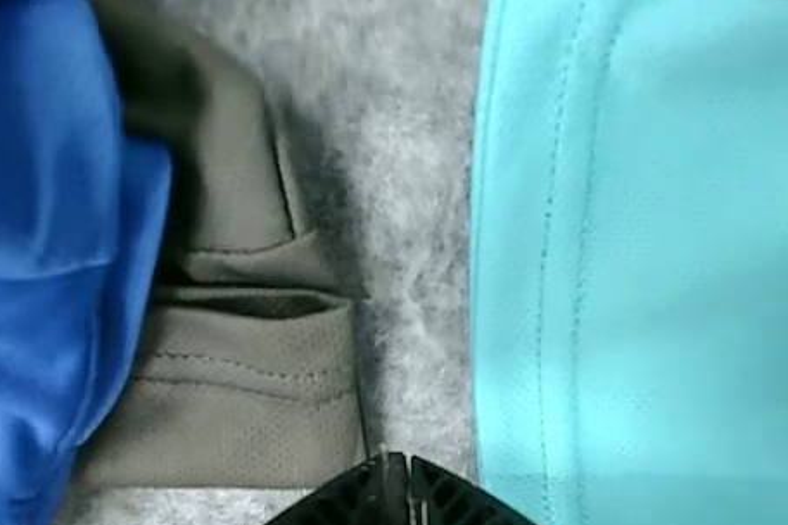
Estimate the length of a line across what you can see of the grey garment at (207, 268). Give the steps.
True size ≈ 8.4 cm
Opposite edges: (193, 33), (221, 486)
Size in the image = √((221 - 193)² + (486 - 33)²) = 454 px
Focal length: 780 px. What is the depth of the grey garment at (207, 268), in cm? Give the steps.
Distance from the camera = focal length × true size / size in the image = 780 × 8.4 / 454 = 14.4 cm
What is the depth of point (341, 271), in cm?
14.9
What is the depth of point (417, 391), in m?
0.158
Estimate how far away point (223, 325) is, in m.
0.139
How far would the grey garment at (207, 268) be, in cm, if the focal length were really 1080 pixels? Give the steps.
Distance from the camera = focal length × true size / size in the image = 1080 × 8.4 / 454 = 20.0 cm
